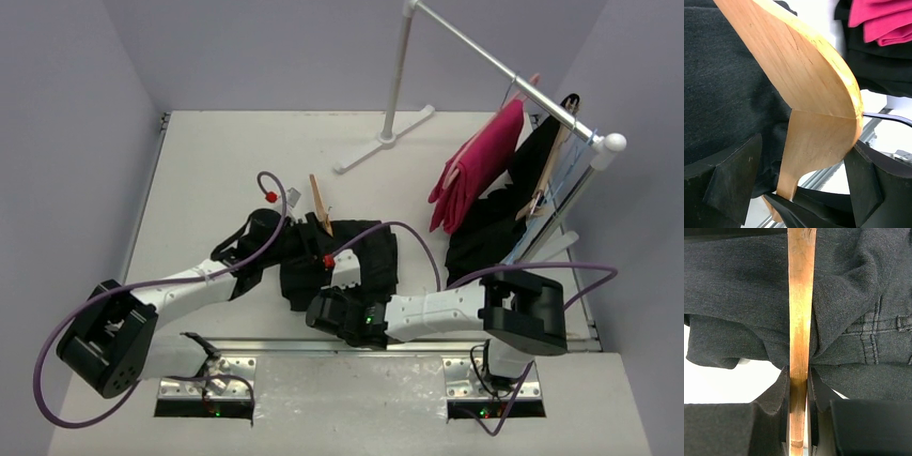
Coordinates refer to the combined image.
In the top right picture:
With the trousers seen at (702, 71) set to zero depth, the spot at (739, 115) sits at 0.03 m.
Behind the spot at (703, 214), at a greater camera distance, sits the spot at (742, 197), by 0.04 m.
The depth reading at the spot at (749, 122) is 0.21 m.
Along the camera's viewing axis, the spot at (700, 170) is 0.08 m out.
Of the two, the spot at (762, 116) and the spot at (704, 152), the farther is the spot at (762, 116).
